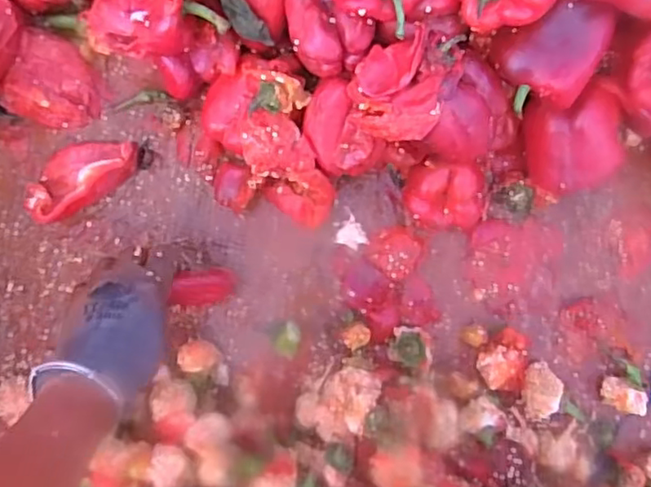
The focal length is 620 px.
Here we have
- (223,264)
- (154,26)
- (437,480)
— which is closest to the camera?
(154,26)

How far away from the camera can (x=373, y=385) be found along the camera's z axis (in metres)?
0.57

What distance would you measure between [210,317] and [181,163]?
0.15 m

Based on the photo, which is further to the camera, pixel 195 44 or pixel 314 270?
pixel 314 270

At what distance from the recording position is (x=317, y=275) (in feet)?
2.01

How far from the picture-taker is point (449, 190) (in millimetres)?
562

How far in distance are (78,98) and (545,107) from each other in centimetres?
43.8

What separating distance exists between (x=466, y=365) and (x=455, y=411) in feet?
0.16

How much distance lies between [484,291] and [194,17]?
37.2cm

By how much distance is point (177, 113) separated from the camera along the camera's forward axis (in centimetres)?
59.2

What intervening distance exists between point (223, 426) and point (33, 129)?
1.118 feet

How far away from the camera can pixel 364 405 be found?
544mm

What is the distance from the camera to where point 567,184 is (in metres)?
0.56

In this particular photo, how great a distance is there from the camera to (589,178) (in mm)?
552

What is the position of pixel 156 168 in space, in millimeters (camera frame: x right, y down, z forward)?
(-163, -74, 609)

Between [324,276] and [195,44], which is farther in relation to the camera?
[324,276]

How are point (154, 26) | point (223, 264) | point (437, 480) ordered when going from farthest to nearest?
point (223, 264), point (437, 480), point (154, 26)

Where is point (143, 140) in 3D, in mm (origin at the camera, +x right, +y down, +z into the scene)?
(-177, -102, 611)

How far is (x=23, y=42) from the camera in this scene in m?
0.57

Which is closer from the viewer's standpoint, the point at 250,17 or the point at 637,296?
the point at 250,17

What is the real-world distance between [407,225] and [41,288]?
351 mm

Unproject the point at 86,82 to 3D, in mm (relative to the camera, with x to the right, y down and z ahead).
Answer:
(-229, -156, 602)

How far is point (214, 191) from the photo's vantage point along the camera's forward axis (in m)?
0.60
